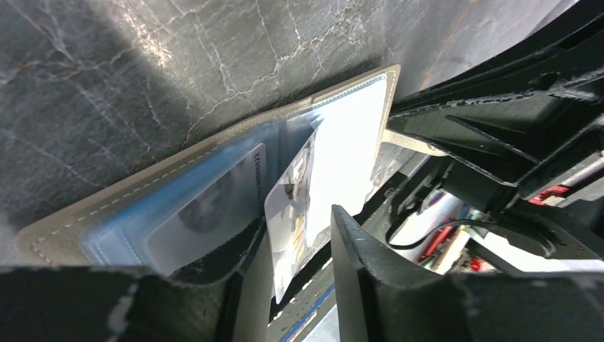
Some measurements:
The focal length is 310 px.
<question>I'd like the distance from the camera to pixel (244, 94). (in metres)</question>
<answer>Approx. 0.107 metres.</answer>
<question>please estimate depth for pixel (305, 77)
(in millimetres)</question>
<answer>Approx. 124 millimetres.</answer>
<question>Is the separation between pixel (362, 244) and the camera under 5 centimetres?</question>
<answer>No.</answer>
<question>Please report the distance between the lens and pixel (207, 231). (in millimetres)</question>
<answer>Approx. 109 millimetres.</answer>
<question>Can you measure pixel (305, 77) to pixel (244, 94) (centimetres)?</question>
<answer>Approx. 2.9 centimetres.</answer>
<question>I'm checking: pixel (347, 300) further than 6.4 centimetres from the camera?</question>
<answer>Yes.</answer>
